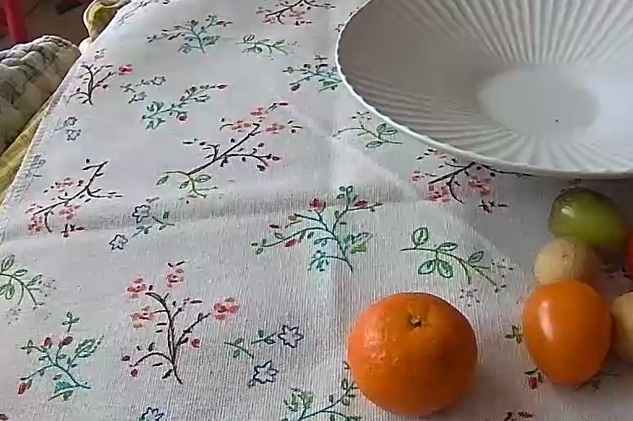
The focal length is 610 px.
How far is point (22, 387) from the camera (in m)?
0.213
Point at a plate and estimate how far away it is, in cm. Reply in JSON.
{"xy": [406, 69], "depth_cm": 29.8}
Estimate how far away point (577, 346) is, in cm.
19.5
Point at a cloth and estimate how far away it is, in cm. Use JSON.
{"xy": [211, 247], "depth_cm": 25.8}
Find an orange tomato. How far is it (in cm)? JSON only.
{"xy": [566, 332], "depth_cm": 19.7}
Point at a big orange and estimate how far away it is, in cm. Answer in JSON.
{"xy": [412, 354], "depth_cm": 18.4}
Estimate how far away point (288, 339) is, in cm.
22.7
